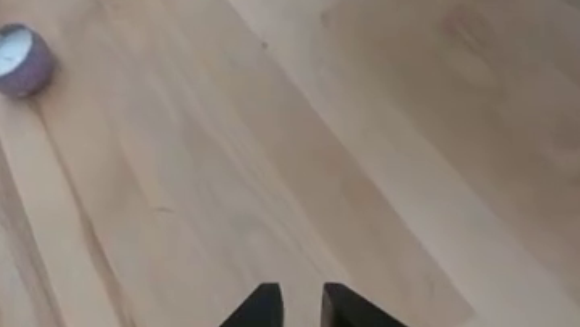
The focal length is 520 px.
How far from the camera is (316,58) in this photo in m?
0.408

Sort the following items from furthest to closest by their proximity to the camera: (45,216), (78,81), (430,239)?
(78,81)
(45,216)
(430,239)

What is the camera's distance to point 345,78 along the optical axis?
394mm

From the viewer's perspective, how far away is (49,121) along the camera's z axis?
443 mm

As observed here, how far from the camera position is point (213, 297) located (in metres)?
0.338

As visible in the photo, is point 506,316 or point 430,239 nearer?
point 506,316

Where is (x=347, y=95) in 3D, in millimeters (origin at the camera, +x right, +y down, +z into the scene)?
(40, -48, 386)

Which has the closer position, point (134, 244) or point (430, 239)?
point (430, 239)

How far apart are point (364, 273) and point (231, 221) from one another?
0.099m

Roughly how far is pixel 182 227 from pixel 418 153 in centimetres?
16.9

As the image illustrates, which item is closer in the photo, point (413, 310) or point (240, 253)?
point (413, 310)

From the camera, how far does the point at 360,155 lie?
362mm

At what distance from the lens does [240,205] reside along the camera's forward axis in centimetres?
36.4

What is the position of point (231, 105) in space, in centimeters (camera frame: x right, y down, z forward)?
(-4.6, -4.4, 40.6)

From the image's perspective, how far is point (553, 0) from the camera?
38.5 centimetres

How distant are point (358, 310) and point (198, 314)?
265 mm

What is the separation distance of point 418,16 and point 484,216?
6.42 inches

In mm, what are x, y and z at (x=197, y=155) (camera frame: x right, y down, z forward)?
(-70, -6, 391)

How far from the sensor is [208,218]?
1.197ft

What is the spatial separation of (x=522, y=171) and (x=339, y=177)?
113mm

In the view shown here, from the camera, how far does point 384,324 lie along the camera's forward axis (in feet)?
0.272

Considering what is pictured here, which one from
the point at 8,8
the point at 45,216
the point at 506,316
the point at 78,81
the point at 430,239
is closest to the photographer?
the point at 506,316

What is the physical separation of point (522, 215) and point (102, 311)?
0.925 ft
